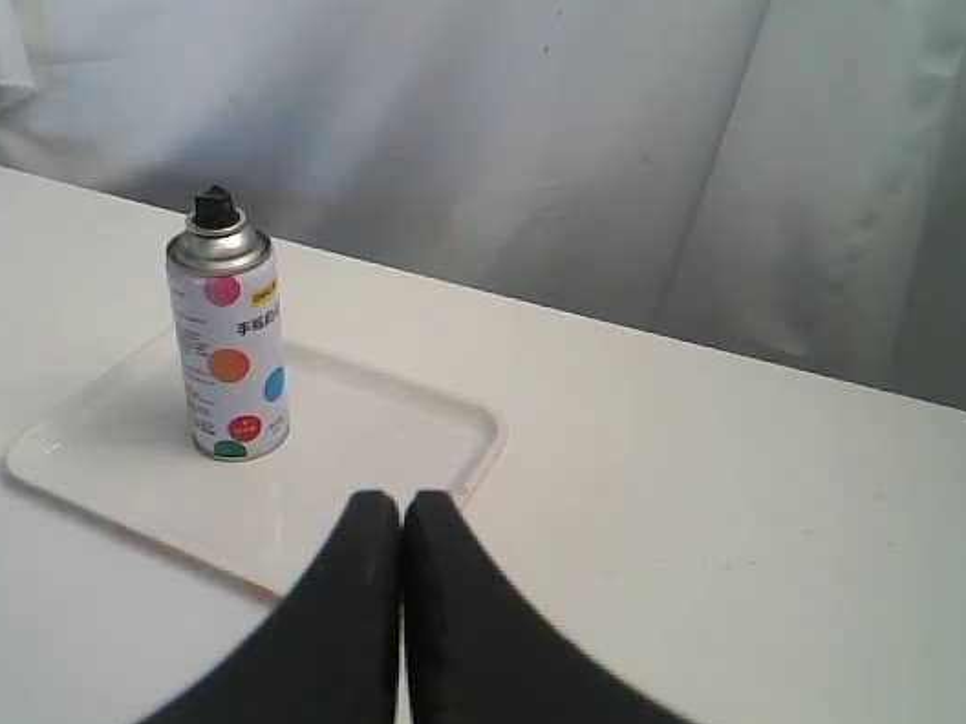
Quick one: is the can at (220,262) under 3 centimetres wide? (yes/no)
=> no
Tell me how far into the scene the can at (220,262) sits, measured from the camera. In centimeters, please.
=> 46.0
